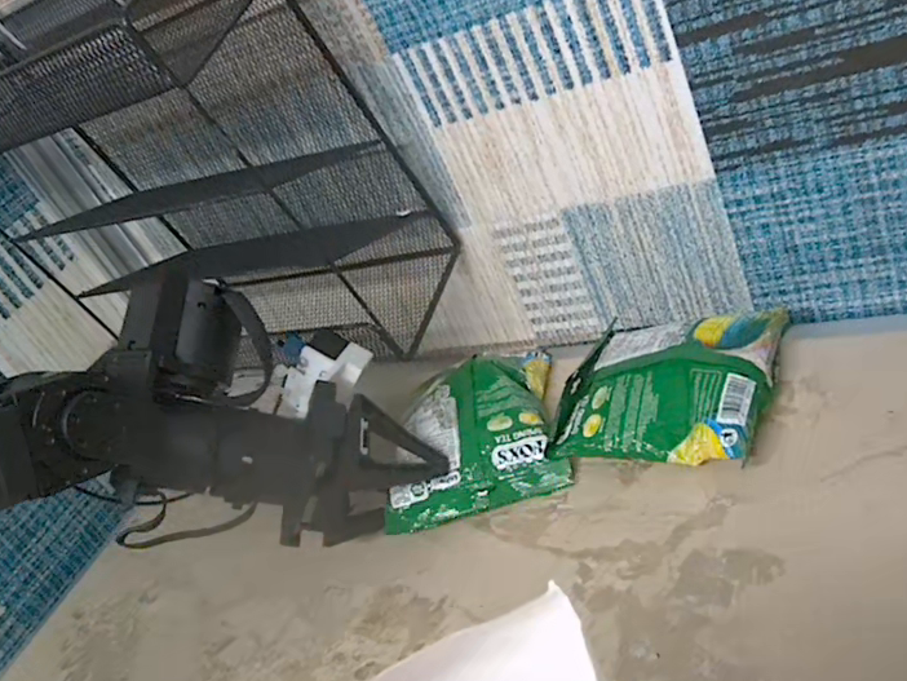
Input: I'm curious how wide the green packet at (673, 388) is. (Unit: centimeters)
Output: 9.7 centimeters
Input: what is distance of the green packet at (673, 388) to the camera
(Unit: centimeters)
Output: 57.9 centimeters
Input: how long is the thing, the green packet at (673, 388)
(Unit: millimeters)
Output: 148 millimeters
